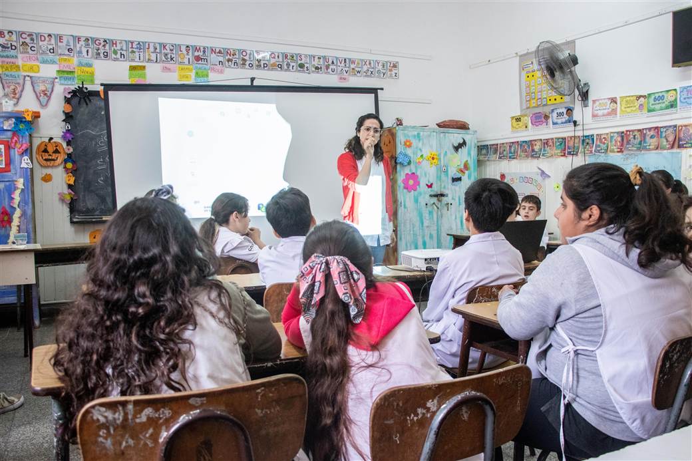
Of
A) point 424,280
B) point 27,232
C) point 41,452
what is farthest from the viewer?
point 27,232

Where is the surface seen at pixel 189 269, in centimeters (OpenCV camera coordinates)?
(-34, 9, 115)

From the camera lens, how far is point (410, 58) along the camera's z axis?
20.7ft

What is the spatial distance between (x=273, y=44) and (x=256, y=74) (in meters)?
0.38

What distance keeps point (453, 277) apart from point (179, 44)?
4085 mm

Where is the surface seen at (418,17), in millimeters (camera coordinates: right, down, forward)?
(881, -2576, 6367)

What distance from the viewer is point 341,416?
1235 millimetres

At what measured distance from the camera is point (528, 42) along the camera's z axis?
5.79 m

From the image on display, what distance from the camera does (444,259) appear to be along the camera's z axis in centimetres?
228

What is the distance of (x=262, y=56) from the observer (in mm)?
5492

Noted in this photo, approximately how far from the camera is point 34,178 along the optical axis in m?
4.61

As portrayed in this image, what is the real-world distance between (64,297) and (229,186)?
184 centimetres

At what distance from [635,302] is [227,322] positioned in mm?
1003

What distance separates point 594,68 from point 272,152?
3.22 meters

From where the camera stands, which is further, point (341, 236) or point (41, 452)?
point (41, 452)

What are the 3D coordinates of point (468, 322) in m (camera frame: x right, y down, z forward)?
(0.47, 0.35, 2.02)

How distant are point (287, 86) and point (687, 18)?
135 inches

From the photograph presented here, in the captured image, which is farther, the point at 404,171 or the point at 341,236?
the point at 404,171

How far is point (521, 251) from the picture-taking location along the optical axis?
3.07 meters

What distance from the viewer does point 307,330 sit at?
141 cm

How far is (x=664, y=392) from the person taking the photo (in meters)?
1.33

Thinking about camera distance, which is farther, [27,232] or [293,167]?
[293,167]

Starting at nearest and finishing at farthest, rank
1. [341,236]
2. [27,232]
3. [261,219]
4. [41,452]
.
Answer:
1. [341,236]
2. [41,452]
3. [27,232]
4. [261,219]
